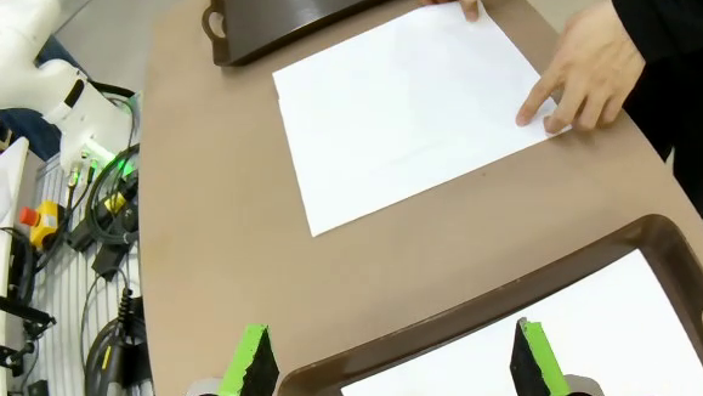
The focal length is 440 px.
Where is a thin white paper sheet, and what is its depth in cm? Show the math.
Pixel: (406, 107)
Edges: (293, 155), (523, 56)
Span in the image = sqrt((523 - 293)^2 + (155 - 56)^2) = 250 px
Physical span: about 30.0 cm
Distance from the camera = focal length * physical span / span in the image = 440 * 30.0 / 250 = 52.8 cm
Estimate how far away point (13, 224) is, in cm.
76.8
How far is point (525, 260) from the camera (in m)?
0.39
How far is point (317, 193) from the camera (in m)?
0.47
